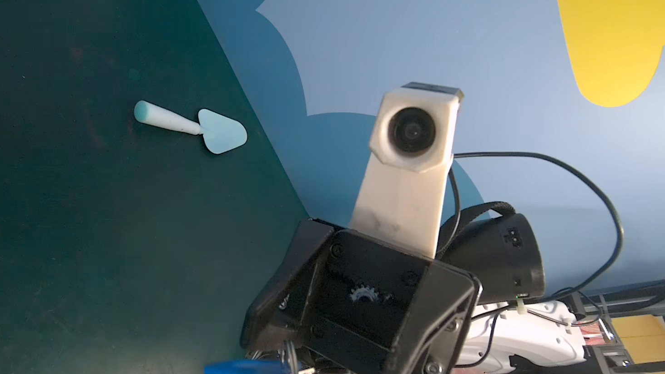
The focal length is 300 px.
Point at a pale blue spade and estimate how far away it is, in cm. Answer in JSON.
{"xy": [224, 133], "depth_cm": 51.2}
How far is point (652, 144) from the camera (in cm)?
45.8
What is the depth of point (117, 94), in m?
0.393
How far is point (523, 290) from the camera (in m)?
0.204
